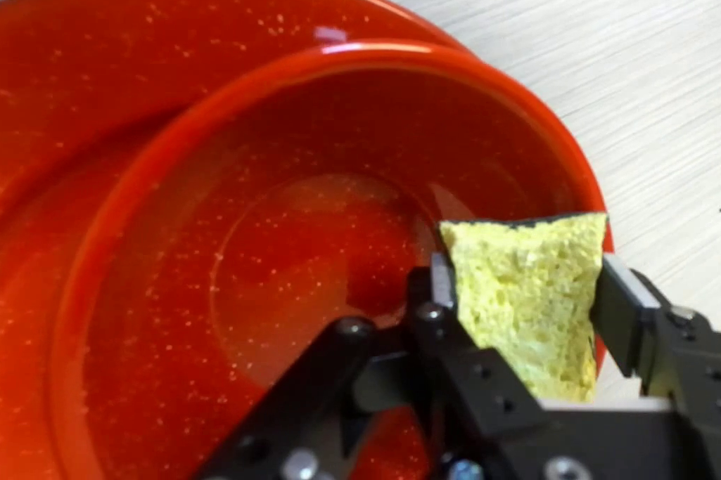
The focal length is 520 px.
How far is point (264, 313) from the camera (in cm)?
17.6
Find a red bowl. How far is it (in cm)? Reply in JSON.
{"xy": [259, 235], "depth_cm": 16.8}
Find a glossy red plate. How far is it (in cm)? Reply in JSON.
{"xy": [103, 48], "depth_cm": 13.2}
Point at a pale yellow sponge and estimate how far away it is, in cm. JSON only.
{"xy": [528, 266], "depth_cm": 15.3}
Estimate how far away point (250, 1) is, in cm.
13.9
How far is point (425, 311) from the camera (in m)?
0.126
